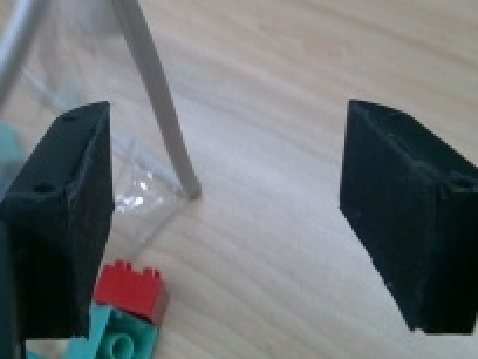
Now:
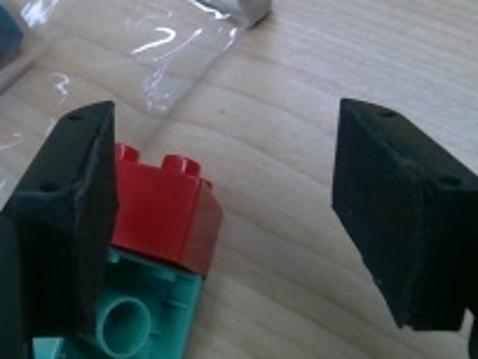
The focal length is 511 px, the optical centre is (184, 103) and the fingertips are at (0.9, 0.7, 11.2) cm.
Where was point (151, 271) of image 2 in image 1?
[133, 323]
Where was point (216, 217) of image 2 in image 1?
[166, 300]
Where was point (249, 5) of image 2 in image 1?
[186, 184]
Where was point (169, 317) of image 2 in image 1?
[139, 349]
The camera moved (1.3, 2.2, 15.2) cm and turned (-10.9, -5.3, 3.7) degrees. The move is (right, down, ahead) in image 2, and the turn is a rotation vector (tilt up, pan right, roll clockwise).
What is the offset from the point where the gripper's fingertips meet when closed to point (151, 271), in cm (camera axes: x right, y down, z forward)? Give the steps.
In image 1: (133, 323)
Lens distortion: too large to triangulate
Estimated depth ≈ 11.9 cm
Right of the camera = (x − centre x) × depth ÷ focal length = (151 − 184) × 11.9 ÷ 511 = -0.8 cm
Down from the camera = (y − centre y) × depth ÷ focal length = (271 − 103) × 11.9 ÷ 511 = 3.9 cm
Offset = (right, down, depth) − fingertips = (-0.8, 3.9, 11.9) − (0.9, 0.7, 11.2) = (-1.7, 3.2, 0.7) cm
Between the fingers? no
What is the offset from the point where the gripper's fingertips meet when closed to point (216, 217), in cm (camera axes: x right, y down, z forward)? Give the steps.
In image 1: (166, 300)
Lens distortion: small, but the shift is too small to rely on once the turn is undone
Estimated depth ≈ 13.2 cm
Right of the camera = (x − centre x) × depth ÷ focal length = (216 − 184) × 13.2 ÷ 511 = 0.8 cm
Down from the camera = (y − centre y) × depth ÷ focal length = (217 − 103) × 13.2 ÷ 511 = 2.9 cm
Offset = (right, down, depth) − fingertips = (0.8, 2.9, 13.2) − (0.9, 0.7, 11.2) = (-0.1, 2.2, 2.0) cm
Between the fingers? no
